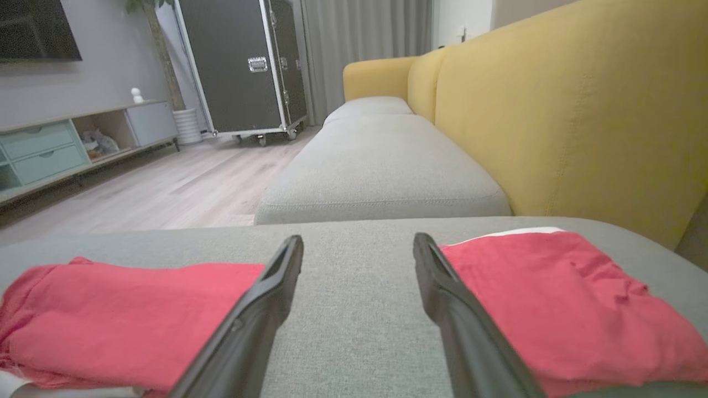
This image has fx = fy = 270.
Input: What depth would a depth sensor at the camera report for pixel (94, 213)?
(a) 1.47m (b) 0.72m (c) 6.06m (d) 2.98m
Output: (a) 1.47m
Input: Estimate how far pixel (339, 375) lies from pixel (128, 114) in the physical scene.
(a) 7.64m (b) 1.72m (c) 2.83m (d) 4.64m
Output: (c) 2.83m
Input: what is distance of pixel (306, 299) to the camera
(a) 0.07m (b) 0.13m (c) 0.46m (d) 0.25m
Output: (d) 0.25m
